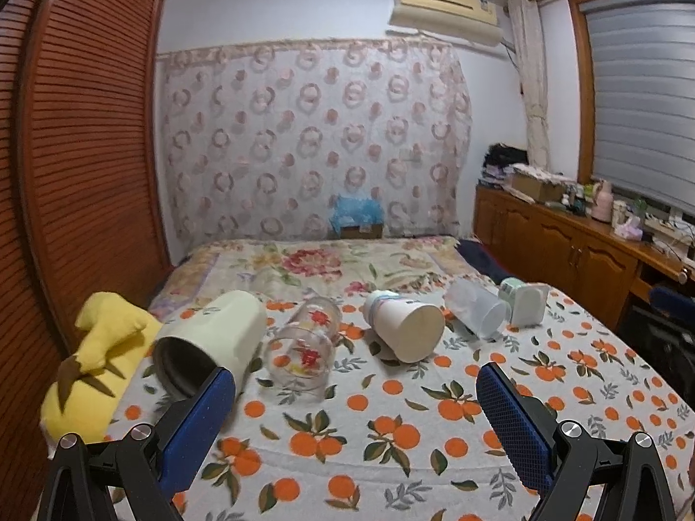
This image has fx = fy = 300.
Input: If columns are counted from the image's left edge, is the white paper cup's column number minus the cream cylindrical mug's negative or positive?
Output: Positive
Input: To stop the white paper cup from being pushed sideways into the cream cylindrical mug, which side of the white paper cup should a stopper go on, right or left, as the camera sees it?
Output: Left
